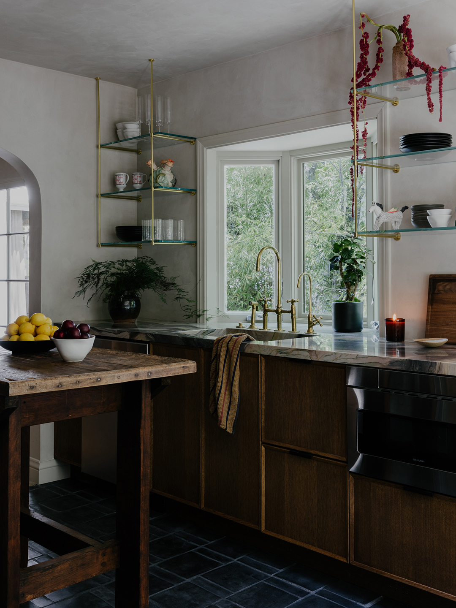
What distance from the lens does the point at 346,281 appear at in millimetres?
3158

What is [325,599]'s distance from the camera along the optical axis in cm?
232

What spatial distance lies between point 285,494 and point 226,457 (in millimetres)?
386

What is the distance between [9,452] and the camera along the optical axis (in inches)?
70.4

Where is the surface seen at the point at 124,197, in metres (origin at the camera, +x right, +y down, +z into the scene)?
(-0.76, -0.78, 4.16)

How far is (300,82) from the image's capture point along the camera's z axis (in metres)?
3.26

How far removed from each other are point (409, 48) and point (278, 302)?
4.74 ft

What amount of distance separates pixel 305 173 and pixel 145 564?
8.40 feet

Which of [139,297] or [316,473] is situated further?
[139,297]

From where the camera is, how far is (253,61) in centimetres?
350

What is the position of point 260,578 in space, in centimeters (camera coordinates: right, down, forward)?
(14, 121, 250)

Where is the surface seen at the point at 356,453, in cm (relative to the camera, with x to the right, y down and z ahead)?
(52, 61, 232)

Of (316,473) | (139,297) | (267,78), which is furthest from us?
(139,297)

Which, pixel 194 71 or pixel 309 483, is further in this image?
pixel 194 71

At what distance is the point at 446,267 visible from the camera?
271 cm

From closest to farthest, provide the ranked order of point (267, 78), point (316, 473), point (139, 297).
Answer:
1. point (316, 473)
2. point (267, 78)
3. point (139, 297)

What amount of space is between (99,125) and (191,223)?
0.97 metres

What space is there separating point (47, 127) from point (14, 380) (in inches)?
102

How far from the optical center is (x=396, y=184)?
9.39 feet

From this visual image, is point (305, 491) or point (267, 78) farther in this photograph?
point (267, 78)

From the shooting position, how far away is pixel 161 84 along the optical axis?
160 inches

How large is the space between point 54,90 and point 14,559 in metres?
3.03

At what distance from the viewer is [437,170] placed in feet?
8.91
